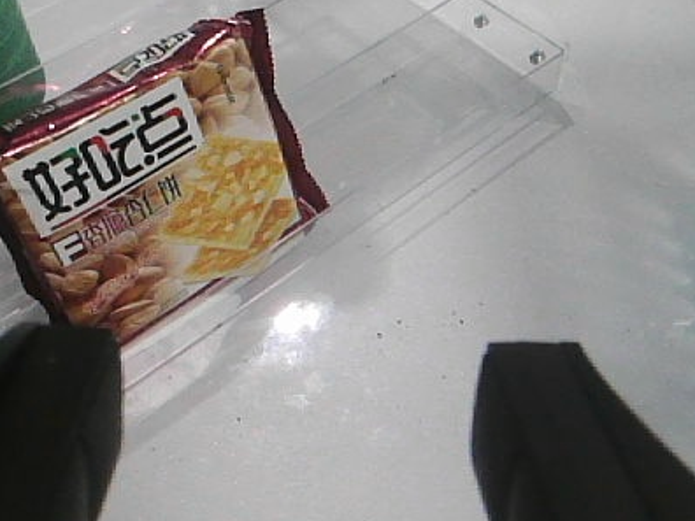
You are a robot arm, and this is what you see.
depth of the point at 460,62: 53.1 centimetres
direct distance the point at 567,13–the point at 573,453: 51.2 centimetres
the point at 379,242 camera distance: 45.2 centimetres
